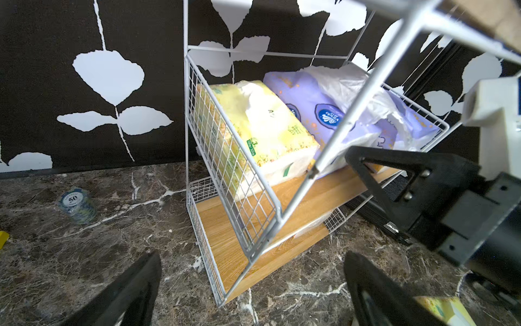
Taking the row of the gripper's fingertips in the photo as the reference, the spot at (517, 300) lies below it.
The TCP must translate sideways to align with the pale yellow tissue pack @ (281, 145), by 0.024m right.
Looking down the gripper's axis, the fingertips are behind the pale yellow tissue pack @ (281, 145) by 0.096m.
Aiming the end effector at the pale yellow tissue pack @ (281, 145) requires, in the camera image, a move up.
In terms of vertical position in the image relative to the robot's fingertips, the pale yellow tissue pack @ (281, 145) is further up.
